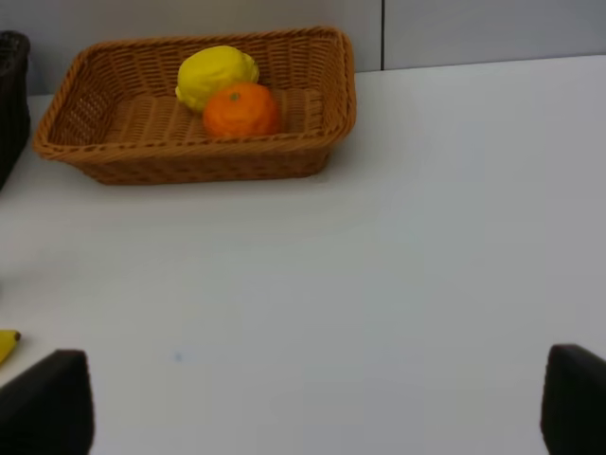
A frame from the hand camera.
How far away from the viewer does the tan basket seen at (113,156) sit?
The depth is 51.0 cm.

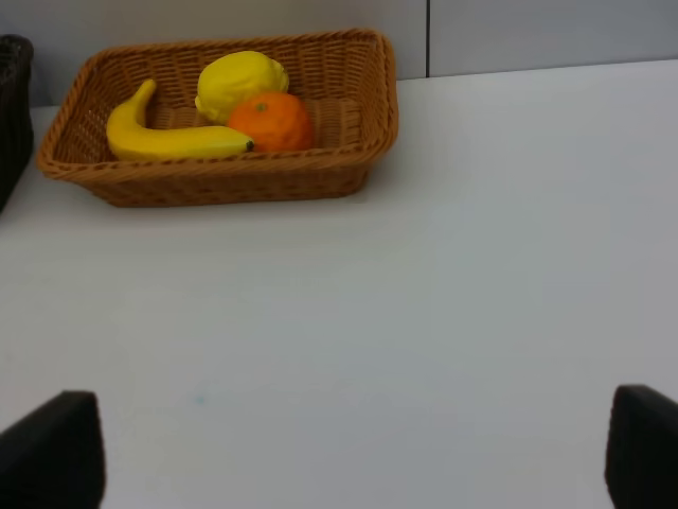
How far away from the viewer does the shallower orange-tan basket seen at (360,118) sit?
The depth is 61.2 cm.

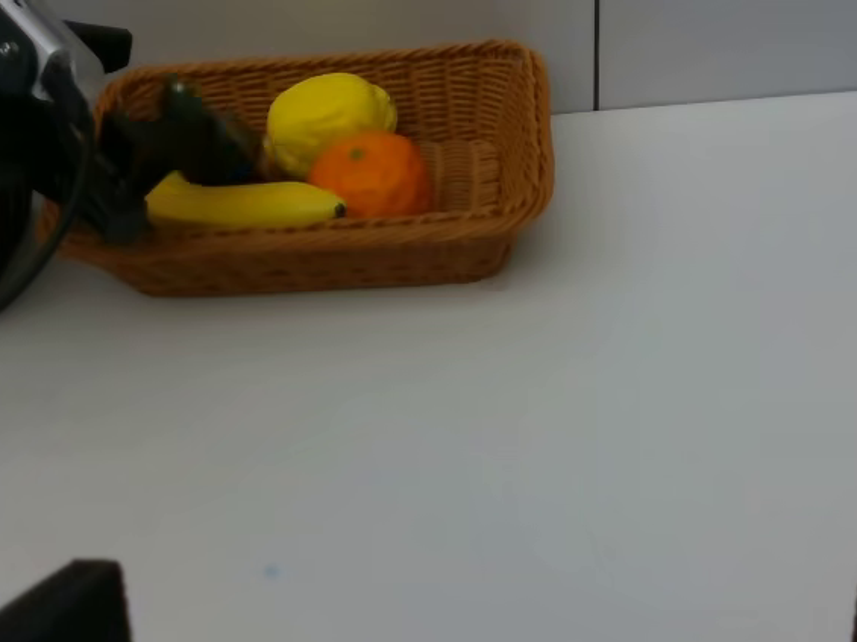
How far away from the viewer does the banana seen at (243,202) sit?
The depth is 53.4 cm.

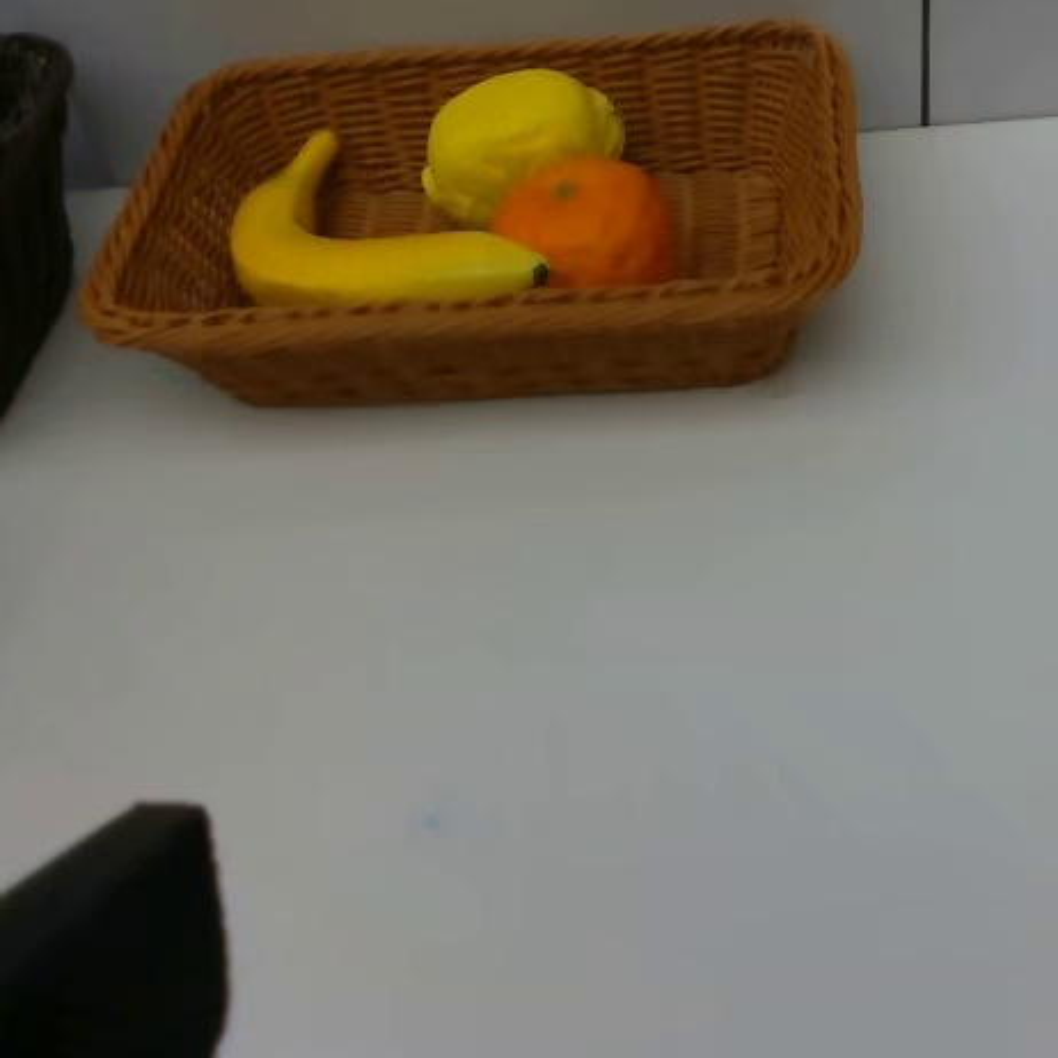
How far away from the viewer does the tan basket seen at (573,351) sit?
The depth is 53.1 cm.

